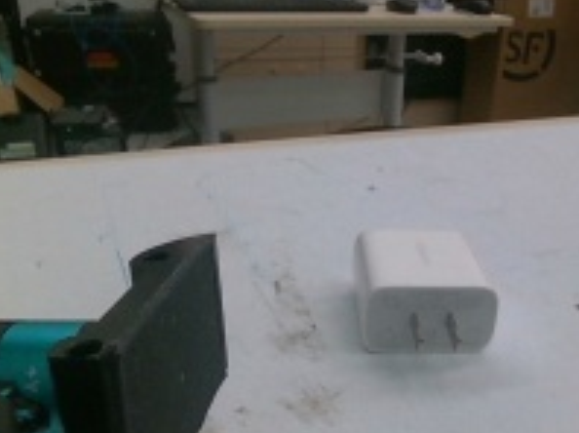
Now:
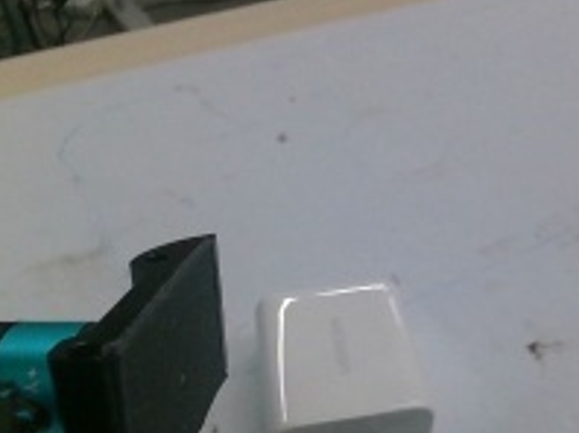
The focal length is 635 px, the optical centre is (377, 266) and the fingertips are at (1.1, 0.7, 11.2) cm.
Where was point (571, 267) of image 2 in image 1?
out of view
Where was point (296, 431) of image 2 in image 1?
[387, 294]
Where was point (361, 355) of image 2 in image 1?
[439, 261]
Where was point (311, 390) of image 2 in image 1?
[399, 271]
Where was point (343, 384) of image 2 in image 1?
[425, 270]
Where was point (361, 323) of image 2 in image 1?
[440, 243]
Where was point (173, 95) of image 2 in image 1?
[286, 162]
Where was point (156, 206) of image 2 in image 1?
[271, 213]
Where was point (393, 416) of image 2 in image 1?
[465, 294]
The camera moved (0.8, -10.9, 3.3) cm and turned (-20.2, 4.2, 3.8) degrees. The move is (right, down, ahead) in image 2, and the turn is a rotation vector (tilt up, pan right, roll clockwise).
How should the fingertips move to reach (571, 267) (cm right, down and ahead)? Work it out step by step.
Same point in image 1: out of view, so can't triangulate
Estimated depth: about 25.1 cm
Right of the camera = (x - centre x) * depth / focal length = (571 - 377) * 25.1 / 635 = 7.7 cm
Down from the camera = (y - centre y) * depth / focal length = (267 - 266) * 25.1 / 635 = 0.0 cm
Offset = (right, down, depth) - fingertips = (7.7, 0.0, 25.1) - (1.1, 0.7, 11.2) = (6.6, -0.7, 13.9) cm
Between the fingers? no
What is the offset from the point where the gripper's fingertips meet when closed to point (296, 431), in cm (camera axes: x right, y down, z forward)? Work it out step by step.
Same point in image 1: (387, 294)
Lens distortion: small
Without the rotation = (387, 294) rotated by (20.2, -4.2, -3.8) degrees = (333, 64)
Shift in y = 64 - 431 = -367 px
Pixels from centre = 64 - 266 = -202 px
Depth = (focal length * move down - pixels from centre * move ahead) / shift = (635 * (-10.9) - (-202) * 3.3) / (-367) = (-6921.5 - (-666.6)) / (-367) = -6254.9 / (-367) = 17.0 cm
Right of the camera = (x - centre x) * depth / focal length = (296 - 377) * 17.0 / 635 = -2.2 cm
Down from the camera = (y - centre y) * depth / focal length = (431 - 266) * 17.0 / 635 = 4.4 cm
Offset = (right, down, depth) - fingertips = (-2.2, 4.4, 17.0) - (1.1, 0.7, 11.2) = (-3.3, 3.7, 5.8) cm
Between the fingers? no
